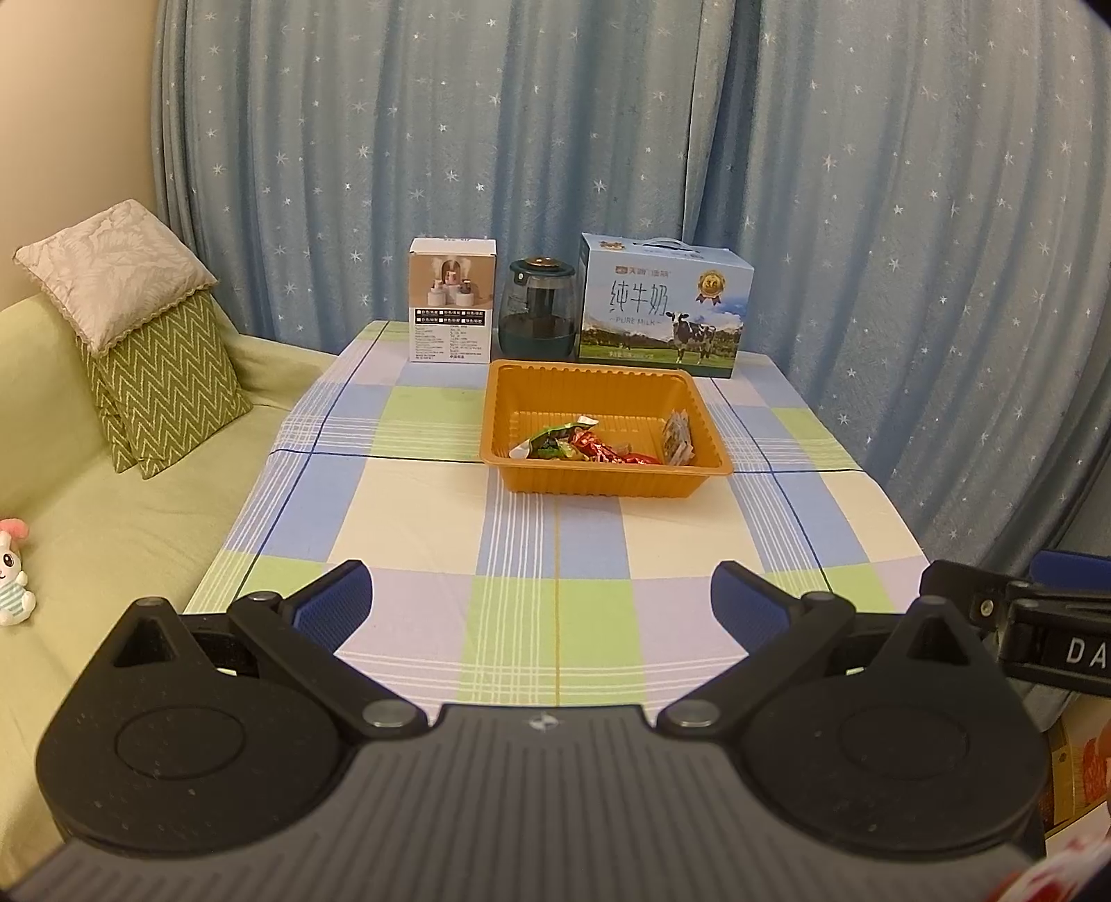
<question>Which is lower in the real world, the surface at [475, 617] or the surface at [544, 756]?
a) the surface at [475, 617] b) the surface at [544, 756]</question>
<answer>a</answer>
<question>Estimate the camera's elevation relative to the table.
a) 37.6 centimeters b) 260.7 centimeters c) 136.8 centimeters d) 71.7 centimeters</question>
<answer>a</answer>
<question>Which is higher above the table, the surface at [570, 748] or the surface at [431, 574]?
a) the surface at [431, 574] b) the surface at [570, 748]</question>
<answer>b</answer>
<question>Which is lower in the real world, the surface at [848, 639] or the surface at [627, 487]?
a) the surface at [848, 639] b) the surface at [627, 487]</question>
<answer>b</answer>
